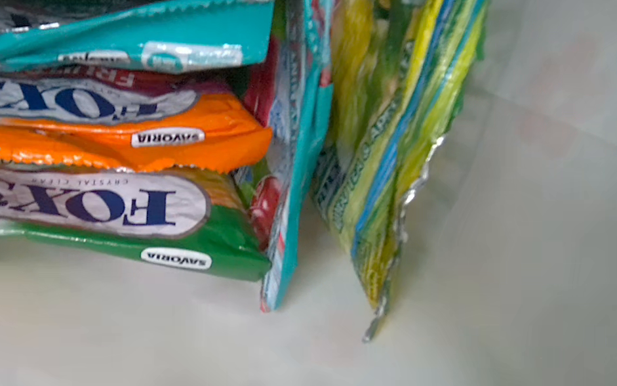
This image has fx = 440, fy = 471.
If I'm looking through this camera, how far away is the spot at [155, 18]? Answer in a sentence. The estimated depth of the spot at [155, 18] from the camera is 0.153 meters.
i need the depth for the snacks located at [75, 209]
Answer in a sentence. The camera depth at the snacks located at [75, 209] is 0.158 meters.
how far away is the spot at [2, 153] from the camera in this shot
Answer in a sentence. The distance from the camera to the spot at [2, 153] is 0.146 meters.
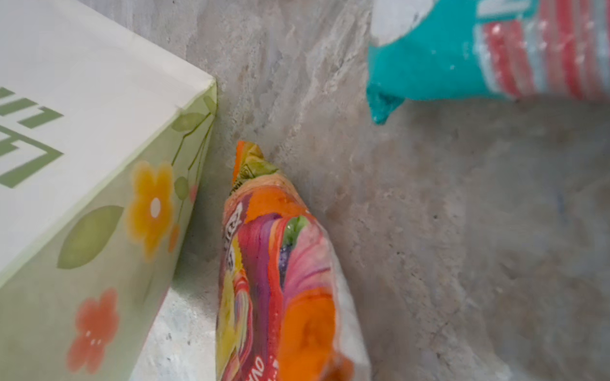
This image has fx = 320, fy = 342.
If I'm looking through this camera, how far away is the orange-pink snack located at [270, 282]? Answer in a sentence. The estimated depth of the orange-pink snack located at [270, 282] from the camera is 0.108 meters.
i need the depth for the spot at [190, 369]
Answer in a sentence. The camera depth at the spot at [190, 369] is 0.276 meters.
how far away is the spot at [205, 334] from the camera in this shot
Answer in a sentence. The distance from the camera to the spot at [205, 334] is 0.251 meters.
